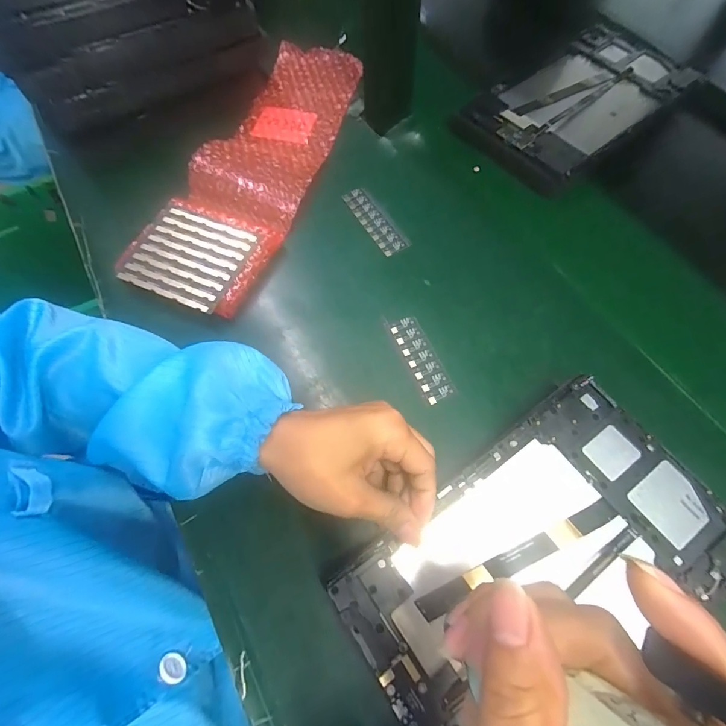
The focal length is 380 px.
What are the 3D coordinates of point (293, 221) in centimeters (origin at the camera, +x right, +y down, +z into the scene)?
(-7.1, -14.6, 38.9)

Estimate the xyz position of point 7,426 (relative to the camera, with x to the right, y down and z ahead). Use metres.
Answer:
(-0.220, 0.039, 0.233)

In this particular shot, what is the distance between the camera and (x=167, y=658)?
0.26 m

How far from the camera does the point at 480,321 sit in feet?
1.12

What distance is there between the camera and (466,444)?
0.931 feet

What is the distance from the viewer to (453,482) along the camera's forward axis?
0.855 ft

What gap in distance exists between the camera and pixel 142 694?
0.23 meters

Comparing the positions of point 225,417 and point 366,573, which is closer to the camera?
point 225,417

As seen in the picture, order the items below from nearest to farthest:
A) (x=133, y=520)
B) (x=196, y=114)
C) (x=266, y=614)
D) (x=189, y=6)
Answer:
(x=266, y=614) → (x=133, y=520) → (x=189, y=6) → (x=196, y=114)

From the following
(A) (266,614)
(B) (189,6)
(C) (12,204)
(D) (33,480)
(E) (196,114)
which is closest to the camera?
(D) (33,480)

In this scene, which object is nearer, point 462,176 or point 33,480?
point 33,480

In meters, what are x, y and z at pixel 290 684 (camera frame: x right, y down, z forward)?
(-0.046, 0.203, 0.238)

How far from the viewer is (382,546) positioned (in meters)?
0.24

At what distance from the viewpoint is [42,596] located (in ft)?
0.68

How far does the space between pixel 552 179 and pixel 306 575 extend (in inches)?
16.84

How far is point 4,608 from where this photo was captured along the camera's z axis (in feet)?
0.64

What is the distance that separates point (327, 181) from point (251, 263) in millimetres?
145

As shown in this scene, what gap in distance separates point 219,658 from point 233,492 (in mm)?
156

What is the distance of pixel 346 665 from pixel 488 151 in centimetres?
48.3

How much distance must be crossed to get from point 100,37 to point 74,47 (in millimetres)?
25

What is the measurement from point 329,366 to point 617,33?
544 mm

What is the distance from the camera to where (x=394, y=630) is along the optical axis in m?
0.23
